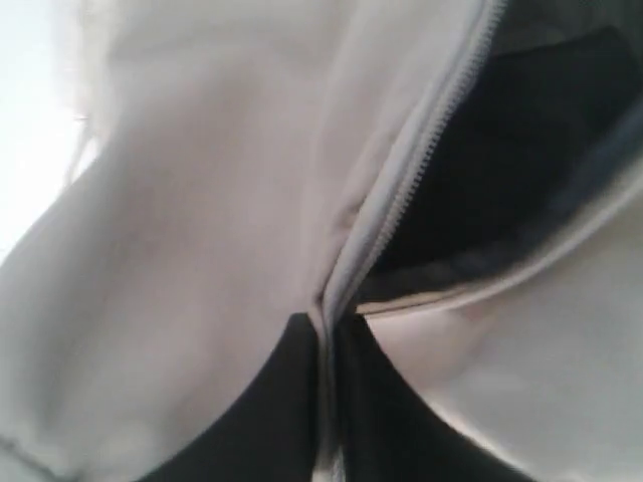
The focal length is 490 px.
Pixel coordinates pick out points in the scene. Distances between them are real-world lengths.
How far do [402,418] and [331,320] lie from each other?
0.122 ft

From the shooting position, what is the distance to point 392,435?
0.229 feet

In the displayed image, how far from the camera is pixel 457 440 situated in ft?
0.23

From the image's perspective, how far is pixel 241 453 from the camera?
65 mm

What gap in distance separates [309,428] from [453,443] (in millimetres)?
20

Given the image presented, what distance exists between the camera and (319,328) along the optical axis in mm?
106

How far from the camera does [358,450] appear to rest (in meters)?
0.07

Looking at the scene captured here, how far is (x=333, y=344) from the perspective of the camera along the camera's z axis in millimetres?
100

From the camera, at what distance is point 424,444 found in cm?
6.7

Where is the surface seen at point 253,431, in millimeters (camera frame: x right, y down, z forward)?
(-9, 30, 71)

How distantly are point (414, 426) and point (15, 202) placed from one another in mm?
401

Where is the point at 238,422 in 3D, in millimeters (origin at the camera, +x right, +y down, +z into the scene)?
(-12, 30, 74)

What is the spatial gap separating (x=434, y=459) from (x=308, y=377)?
0.03 metres

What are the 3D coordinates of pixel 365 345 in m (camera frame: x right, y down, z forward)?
(0.009, 0.025, 0.099)

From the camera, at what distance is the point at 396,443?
6.8 cm

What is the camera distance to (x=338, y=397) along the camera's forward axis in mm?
93
